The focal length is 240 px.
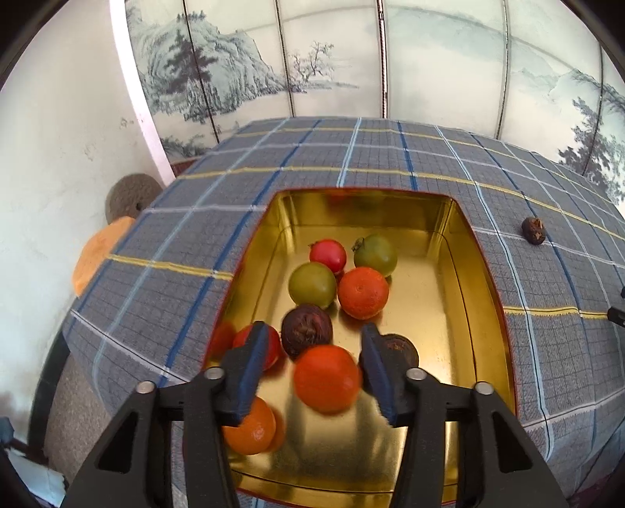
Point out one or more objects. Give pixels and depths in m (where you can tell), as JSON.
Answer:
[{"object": "stone disc", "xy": [129, 195], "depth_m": 1.130}, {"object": "white wall", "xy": [59, 137]}, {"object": "gold-lined tin", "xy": [461, 242], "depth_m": 0.181}, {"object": "painted folding screen", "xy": [332, 59], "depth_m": 0.715}, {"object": "blurred orange fruit", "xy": [326, 379], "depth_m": 0.121}]

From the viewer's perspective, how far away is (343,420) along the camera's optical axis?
5.20 inches

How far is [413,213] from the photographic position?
220 millimetres

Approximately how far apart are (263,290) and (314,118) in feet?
1.849

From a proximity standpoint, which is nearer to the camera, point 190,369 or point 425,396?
point 425,396

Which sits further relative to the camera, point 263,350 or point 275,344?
point 275,344

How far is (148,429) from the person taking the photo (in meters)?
0.044

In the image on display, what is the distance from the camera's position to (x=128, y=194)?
1123 mm

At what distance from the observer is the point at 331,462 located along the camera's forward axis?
113 millimetres

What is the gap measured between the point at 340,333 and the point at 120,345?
0.721 ft

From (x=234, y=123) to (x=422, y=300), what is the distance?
1.357m

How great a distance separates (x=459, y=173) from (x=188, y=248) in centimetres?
41.7

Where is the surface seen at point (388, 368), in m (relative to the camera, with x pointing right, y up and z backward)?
(0.028, -0.039, -0.081)

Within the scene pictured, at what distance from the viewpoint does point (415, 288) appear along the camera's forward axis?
194mm

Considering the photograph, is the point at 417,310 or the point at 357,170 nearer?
the point at 417,310

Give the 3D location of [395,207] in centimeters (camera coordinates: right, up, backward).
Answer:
(7.9, 5.5, -21.9)

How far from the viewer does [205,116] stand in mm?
1100

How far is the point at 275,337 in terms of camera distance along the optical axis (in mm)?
160
